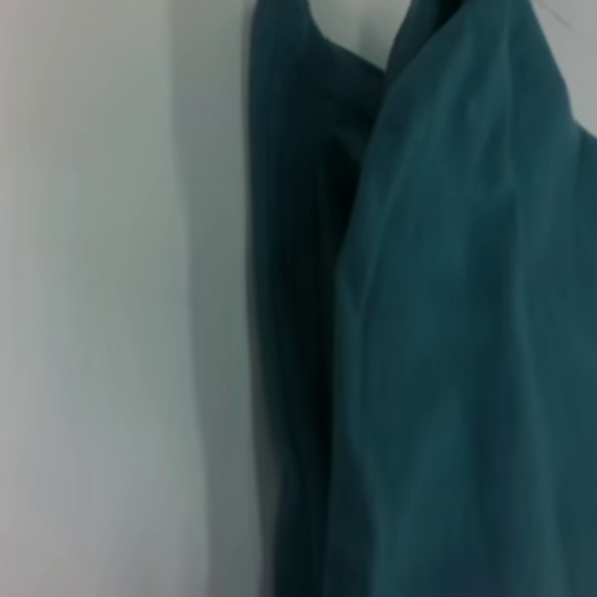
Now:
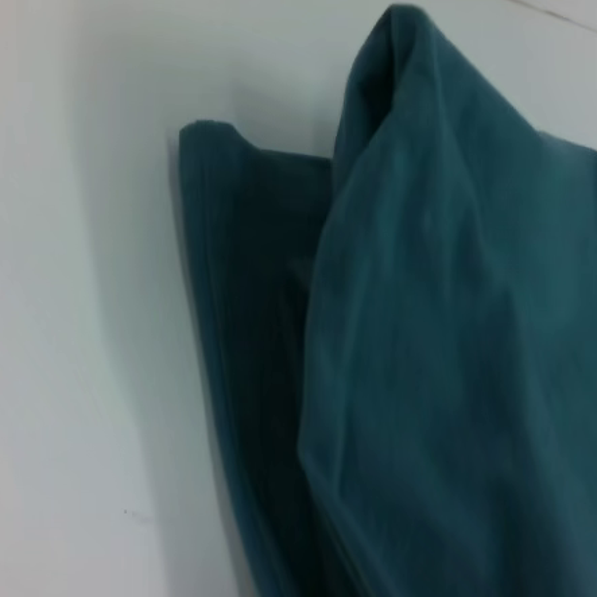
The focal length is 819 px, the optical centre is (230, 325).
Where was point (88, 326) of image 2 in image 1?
[163, 135]
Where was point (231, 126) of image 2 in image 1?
[306, 0]
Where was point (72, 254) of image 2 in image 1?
[156, 68]
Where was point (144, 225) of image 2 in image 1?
[218, 66]
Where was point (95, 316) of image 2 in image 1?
[169, 128]
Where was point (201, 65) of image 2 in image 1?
out of view
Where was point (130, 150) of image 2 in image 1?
out of view
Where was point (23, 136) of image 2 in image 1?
out of view
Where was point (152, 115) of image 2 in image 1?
out of view
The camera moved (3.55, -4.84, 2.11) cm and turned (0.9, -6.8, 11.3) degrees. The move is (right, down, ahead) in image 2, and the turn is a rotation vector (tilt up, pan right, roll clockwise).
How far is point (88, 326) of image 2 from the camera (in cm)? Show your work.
Match in image 1: (163, 135)
Lens distortion: small
Without the rotation = (163, 135) rotated by (-0.9, 6.8, -11.3) degrees = (225, 157)
Disparity in y = 157 - 326 = -169 px
Pixels from centre = 157 - 325 = -168 px
Depth = (focal length * move down - pixels from centre * move ahead) / disparity = (819 * (-4.84) - (-168) * 2.11) / (-169) = (-3963.96 - (-354.48)) / (-169) = -3609.48 / (-169) = 21.4 cm
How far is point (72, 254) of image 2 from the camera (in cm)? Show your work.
Match in image 1: (156, 68)
Lens distortion: small
Without the rotation = (156, 68) rotated by (-0.9, 6.8, -11.3) degrees = (206, 94)
Disparity in y = 94 - 254 = -160 px
Pixels from centre = 94 - 325 = -231 px
Depth = (focal length * move down - pixels from centre * move ahead) / disparity = (819 * (-4.84) - (-231) * 2.11) / (-160) = (-3963.96 - (-487.41)) / (-160) = -3476.55 / (-160) = 21.7 cm
